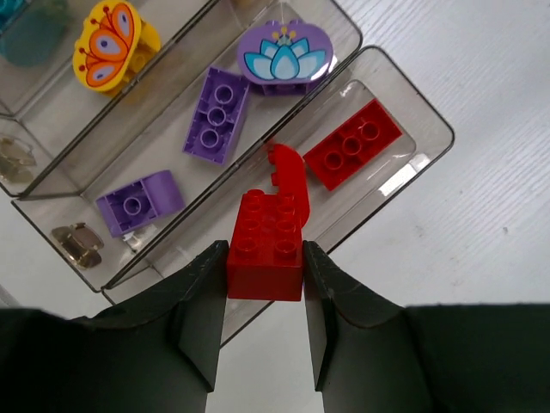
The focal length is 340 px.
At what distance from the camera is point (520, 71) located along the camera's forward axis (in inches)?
9.54

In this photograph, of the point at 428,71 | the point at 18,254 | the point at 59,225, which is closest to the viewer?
the point at 59,225

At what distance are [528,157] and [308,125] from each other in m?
0.17

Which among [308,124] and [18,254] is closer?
[308,124]

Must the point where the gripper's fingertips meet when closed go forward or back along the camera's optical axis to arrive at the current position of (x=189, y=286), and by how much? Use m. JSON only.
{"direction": "back", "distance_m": 0.057}

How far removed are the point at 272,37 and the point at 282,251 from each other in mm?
154

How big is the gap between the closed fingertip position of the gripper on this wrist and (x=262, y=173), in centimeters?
12.0

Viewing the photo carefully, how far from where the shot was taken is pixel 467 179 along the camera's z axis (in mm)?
252

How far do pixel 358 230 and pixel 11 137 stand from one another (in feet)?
0.89

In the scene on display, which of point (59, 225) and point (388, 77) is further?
point (388, 77)

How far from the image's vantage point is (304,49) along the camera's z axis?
0.712 ft

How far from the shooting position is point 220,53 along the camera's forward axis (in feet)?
0.82

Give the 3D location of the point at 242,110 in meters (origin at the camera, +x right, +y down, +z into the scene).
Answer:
(-0.024, -0.071, 0.237)

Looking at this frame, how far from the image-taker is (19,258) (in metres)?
0.28

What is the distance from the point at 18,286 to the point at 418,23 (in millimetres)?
385

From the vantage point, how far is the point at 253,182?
10.29 inches

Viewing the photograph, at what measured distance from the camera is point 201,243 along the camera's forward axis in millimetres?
270

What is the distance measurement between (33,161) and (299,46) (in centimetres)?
21.1

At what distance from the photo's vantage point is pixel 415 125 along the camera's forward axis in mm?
251

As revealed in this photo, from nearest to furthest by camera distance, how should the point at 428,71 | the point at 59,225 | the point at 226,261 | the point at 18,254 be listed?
the point at 226,261 < the point at 59,225 < the point at 428,71 < the point at 18,254

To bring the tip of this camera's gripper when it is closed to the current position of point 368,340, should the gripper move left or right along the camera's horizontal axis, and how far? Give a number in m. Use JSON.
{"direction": "right", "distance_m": 0.019}

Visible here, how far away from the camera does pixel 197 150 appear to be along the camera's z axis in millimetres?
243

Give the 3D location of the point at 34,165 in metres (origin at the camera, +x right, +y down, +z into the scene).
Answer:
(-0.179, -0.034, 0.245)

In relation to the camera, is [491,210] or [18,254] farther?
[18,254]

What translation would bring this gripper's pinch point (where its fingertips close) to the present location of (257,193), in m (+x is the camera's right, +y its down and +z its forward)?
(-0.005, -0.026, 0.032)

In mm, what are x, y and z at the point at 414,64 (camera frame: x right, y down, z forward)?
(102, -109, 247)

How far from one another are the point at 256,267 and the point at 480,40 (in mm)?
240
